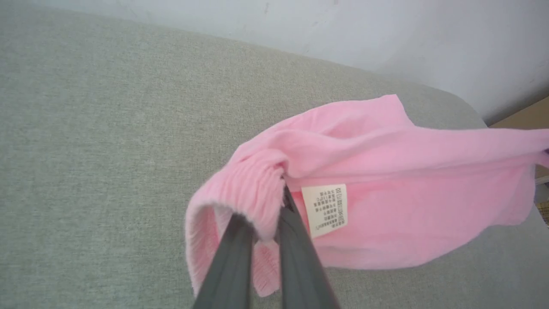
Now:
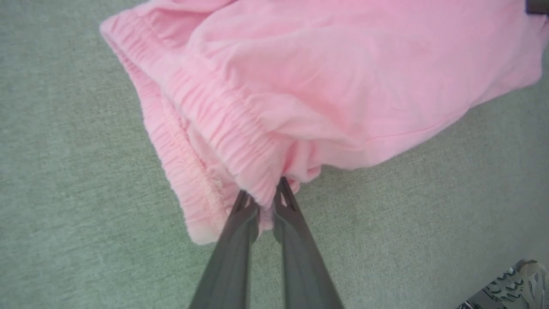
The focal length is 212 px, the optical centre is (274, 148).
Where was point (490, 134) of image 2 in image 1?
[435, 285]
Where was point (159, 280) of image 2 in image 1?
out of view
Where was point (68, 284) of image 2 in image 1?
out of view
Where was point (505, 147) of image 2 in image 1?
[449, 298]
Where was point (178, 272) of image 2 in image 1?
out of view
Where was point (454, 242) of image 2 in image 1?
out of view
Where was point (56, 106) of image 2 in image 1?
[107, 208]
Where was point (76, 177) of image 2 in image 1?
[102, 272]
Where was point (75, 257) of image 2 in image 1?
out of view
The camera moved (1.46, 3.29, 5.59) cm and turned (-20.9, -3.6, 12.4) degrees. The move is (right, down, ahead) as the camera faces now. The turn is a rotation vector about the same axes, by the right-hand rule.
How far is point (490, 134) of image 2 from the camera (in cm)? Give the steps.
Match in image 1: (435, 285)
Lens distortion: too large to triangulate
Estimated depth: about 17.1 cm
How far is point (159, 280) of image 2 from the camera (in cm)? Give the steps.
Match in image 1: out of view, so can't triangulate
Estimated depth: about 10.8 cm
